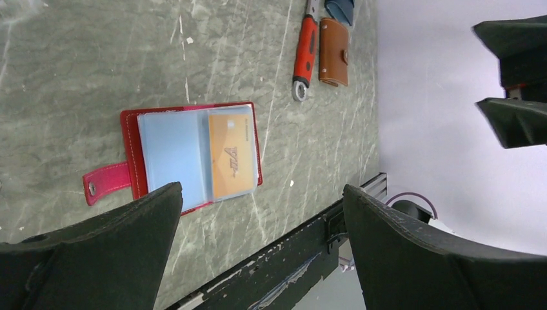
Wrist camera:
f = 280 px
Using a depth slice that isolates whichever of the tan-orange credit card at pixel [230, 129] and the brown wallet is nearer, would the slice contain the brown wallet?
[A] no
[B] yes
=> [A] no
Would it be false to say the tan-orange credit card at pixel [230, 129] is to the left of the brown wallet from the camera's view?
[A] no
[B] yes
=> [A] no
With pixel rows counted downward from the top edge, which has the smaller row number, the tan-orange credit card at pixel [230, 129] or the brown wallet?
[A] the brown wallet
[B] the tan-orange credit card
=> [A] the brown wallet
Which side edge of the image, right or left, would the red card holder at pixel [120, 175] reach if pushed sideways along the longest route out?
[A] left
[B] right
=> [B] right
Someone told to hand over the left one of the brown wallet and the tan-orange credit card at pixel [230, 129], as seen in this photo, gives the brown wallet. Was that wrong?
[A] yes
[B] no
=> [A] yes
